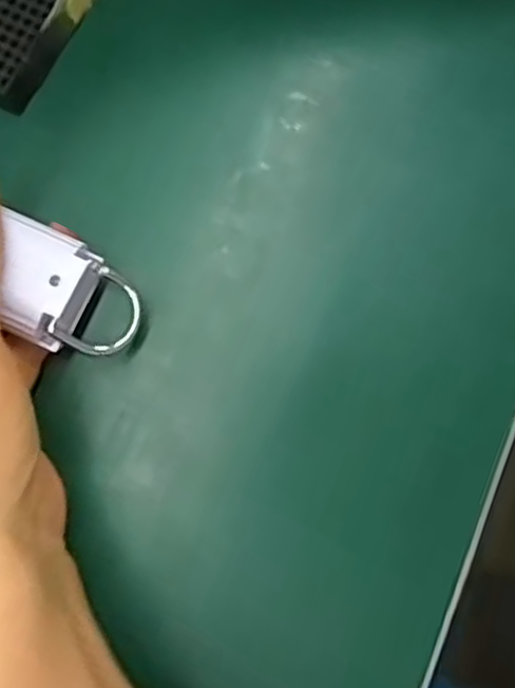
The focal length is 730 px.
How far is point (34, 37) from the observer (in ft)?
0.979

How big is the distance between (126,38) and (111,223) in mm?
97

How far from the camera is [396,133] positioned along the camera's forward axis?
431 millimetres

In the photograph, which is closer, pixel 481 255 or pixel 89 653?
pixel 89 653

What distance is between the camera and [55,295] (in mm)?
261

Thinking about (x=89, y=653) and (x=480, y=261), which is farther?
(x=480, y=261)

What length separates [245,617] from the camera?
0.341 m

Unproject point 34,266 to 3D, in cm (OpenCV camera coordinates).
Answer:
(-8.2, -2.9, 26.3)

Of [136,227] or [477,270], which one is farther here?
[477,270]

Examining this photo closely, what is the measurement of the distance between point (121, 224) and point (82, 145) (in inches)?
1.82

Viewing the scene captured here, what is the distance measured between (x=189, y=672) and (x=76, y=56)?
27.4 cm

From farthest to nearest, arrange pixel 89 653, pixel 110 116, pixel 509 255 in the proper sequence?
pixel 509 255 → pixel 110 116 → pixel 89 653

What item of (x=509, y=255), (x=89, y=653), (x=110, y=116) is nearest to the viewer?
(x=89, y=653)

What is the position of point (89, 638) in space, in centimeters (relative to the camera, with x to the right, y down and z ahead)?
(-5.2, 8.5, 24.4)

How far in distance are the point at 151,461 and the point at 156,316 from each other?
0.057m

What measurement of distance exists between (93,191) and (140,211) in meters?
0.027

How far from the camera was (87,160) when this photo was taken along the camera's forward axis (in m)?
0.361

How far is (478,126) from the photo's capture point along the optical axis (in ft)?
1.369

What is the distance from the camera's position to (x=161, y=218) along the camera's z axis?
0.379 meters

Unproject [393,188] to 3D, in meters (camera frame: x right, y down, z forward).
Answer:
(0.083, -0.098, 0.447)

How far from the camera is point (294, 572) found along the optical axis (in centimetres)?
36.2

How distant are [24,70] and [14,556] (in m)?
0.198

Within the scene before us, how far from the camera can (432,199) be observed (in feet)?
1.459
